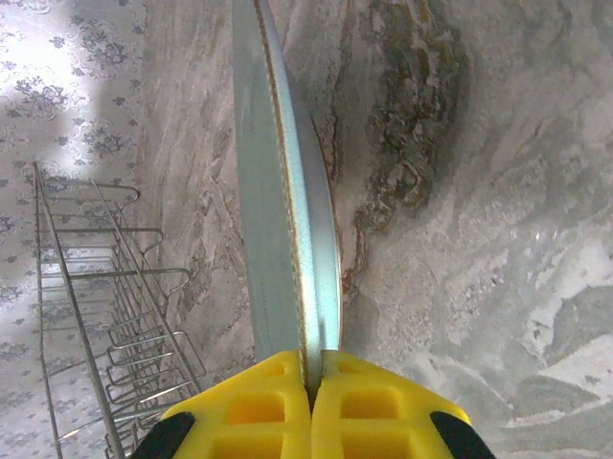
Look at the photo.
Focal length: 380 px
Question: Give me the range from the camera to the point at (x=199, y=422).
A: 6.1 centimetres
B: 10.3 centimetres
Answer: A

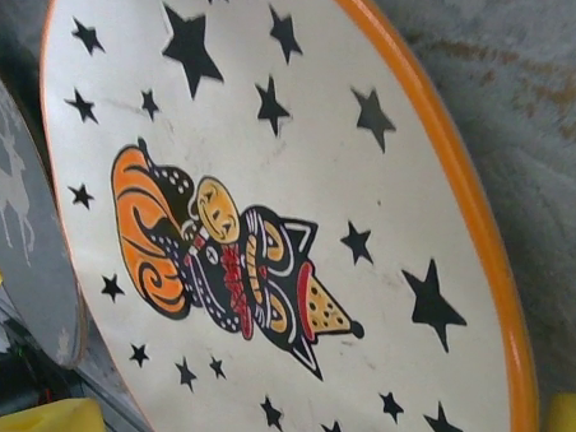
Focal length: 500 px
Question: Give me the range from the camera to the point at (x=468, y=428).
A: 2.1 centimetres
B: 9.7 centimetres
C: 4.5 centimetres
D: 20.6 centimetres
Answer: B

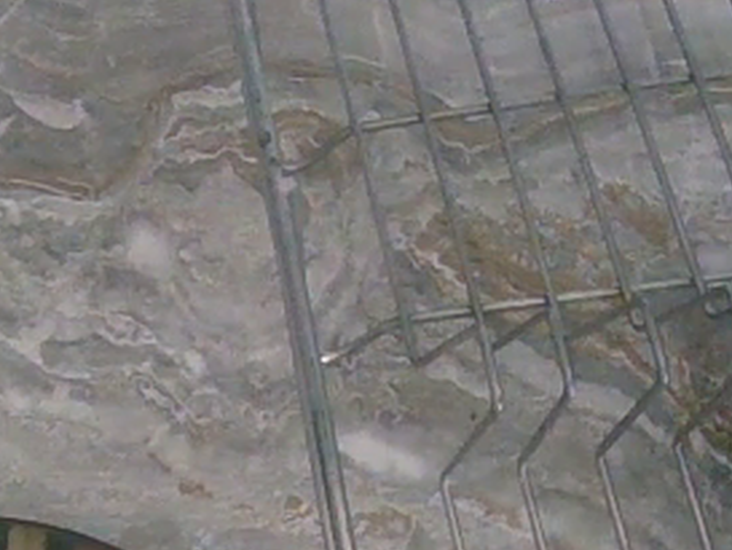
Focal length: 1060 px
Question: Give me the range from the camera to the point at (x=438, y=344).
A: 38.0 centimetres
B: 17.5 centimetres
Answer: A

